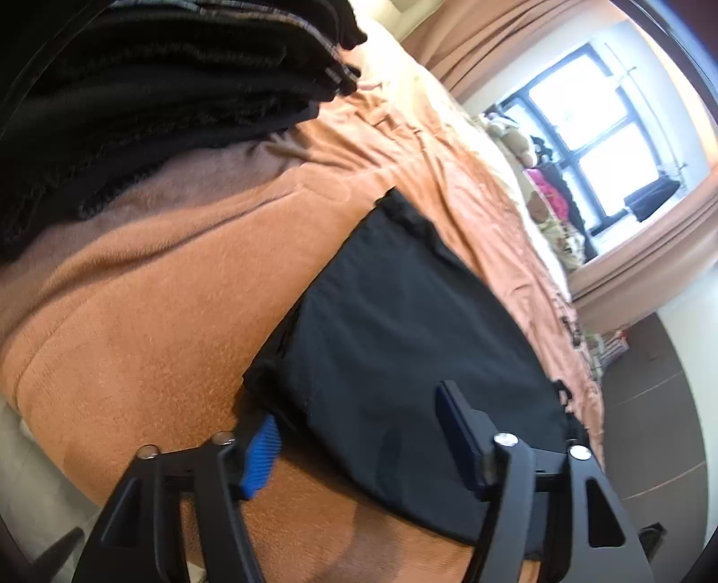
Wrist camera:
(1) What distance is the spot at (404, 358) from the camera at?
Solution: ~16.7cm
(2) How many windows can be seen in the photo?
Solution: There is one window.
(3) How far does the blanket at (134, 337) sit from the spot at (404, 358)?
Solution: ~14.4cm
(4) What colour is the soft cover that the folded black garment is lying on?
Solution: Orange-brown
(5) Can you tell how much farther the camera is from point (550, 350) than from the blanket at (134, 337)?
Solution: ~39.8cm
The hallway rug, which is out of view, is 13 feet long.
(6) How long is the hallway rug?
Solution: 13 feet
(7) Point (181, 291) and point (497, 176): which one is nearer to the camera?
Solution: point (181, 291)
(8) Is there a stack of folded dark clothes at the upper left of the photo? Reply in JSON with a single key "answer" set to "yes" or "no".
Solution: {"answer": "yes"}
